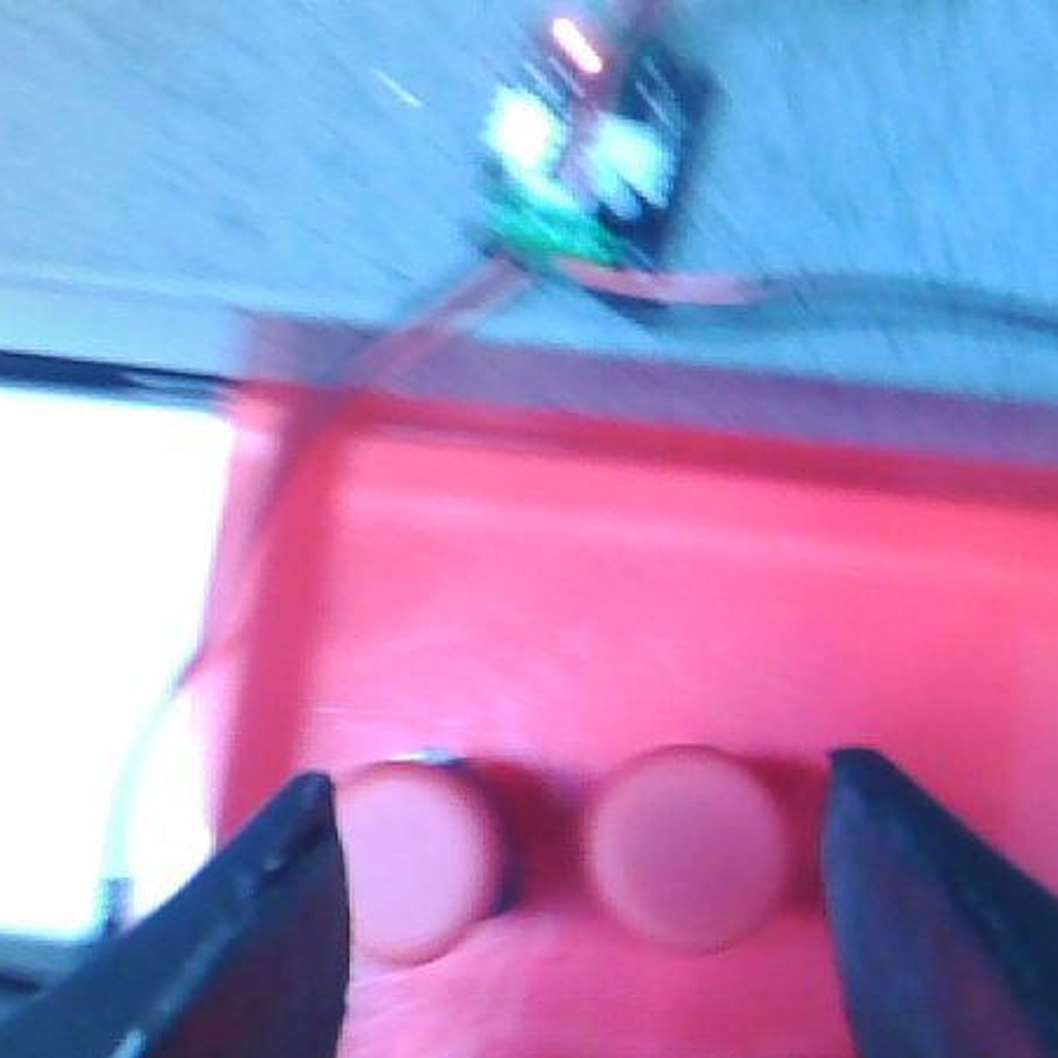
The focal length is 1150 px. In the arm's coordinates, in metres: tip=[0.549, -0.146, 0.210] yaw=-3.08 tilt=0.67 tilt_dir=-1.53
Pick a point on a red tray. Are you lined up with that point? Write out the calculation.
Red tray: at (545, 592)
Spot straight below the gripper: (592, 879)
Offset right in the image ≈ -0.010 m
Offset up in the image ≈ 0.074 m
Image right, in the arm's axes = (cos(yaw), sin(yaw)) = (cos(-3.08), sin(-3.08)) = (-0.998, -0.062)
Image up, in the arm's axes = (-sin(yaw), cos(yaw)) = (0.062, -0.998)
Move = offset right × image right + offset up × image up = -0.010 × (-0.998, -0.062) + 0.074 × (0.062, -0.998) = (0.015, -0.073) m
Goal = tip + move = (0.549, -0.146) + (0.015, -0.073) = (0.564, -0.219) m
Distance to move = √(0.015² + (-0.073)²) = 0.075 m
Lined up (within 0.02 m)? 0.075 ≥ 0.02, so no
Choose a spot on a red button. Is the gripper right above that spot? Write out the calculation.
Red button: at (686, 833)
Spot straight below the gripper: (592, 879)
Offset right in the image ≈ 0.018 m
Offset up in the image ≈ 0.008 m
Image right, in the arm's axes = (cos(yaw), sin(yaw)) = (cos(-3.08), sin(-3.08)) = (-0.998, -0.062)
Image up, in the arm's axes = (-sin(yaw), cos(yaw)) = (0.062, -0.998)
Move = offset right × image right + offset up × image up = 0.018 × (-0.998, -0.062) + 0.008 × (0.062, -0.998) = (-0.017, -0.009) m
Goal = tip + move = (0.549, -0.146) + (-0.017, -0.009) = (0.532, -0.155) m
Distance to move = √((-0.017)² + (-0.009)²) = 0.019 m
Lined up (within 0.02 m)? 0.019 < 0.02, so yes
